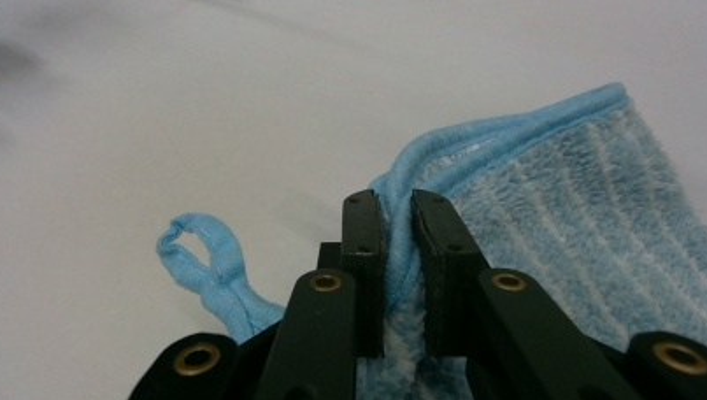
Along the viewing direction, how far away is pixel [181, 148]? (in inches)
9.1 in
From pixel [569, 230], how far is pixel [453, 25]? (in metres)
0.170 m
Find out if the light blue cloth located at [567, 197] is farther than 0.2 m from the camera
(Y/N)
N
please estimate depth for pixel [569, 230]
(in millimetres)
138 mm
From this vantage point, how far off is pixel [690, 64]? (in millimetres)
200 mm
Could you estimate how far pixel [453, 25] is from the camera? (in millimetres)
250 mm
